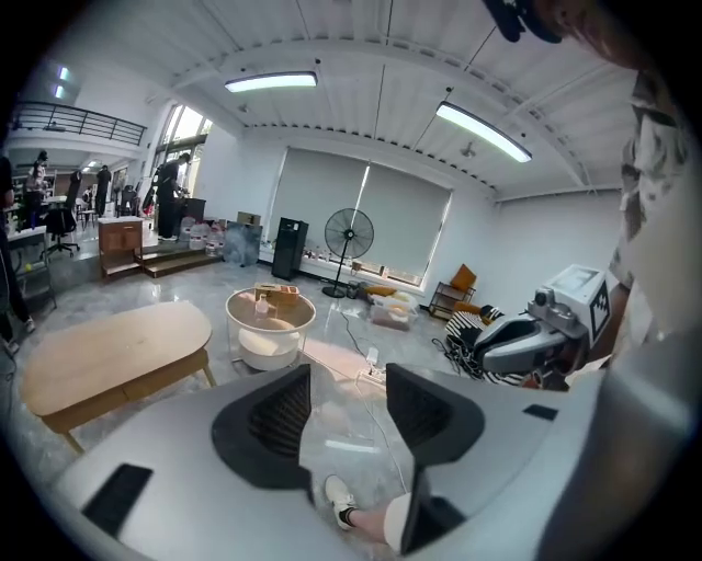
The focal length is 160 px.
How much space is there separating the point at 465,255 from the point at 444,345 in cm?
213.1

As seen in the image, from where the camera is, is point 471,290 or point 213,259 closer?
point 213,259

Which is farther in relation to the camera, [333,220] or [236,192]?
[236,192]

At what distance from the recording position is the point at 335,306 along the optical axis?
97.95 inches

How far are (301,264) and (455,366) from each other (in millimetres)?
3220

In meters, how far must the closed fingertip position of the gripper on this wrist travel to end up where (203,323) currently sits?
0.998

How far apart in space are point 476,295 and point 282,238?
4.045 metres

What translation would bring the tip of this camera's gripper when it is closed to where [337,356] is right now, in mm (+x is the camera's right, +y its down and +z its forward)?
(-145, 636, 1354)

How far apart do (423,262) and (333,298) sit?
2.120 metres

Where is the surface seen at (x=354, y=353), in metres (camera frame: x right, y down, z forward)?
(0.028, 0.703, 1.572)

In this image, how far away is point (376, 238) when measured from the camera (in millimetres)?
3357

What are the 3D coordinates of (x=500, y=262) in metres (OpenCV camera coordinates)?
(2.907, -0.404, 2.587)

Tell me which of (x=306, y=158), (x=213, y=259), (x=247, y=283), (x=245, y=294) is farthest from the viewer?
(x=306, y=158)

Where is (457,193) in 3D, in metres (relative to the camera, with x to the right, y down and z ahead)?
(2.229, -1.894, 2.888)

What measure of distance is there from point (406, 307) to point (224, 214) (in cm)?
434.9

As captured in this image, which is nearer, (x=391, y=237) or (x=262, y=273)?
(x=262, y=273)

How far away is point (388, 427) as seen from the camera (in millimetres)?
878

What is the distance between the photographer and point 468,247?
10.237 ft

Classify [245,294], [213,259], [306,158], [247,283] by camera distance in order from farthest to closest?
[306,158]
[213,259]
[247,283]
[245,294]

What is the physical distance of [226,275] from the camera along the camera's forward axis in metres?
2.340

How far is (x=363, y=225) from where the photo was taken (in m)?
3.000

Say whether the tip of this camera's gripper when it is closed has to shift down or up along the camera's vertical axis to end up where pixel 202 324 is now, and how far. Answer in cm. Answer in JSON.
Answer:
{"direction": "down", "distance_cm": 16.7}

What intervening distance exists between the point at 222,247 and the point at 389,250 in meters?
3.484

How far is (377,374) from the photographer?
132.2cm

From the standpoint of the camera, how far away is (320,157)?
2976 millimetres

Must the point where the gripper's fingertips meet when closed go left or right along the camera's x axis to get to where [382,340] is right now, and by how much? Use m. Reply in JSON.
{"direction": "right", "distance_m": 0.361}

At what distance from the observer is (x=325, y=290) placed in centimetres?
290.9
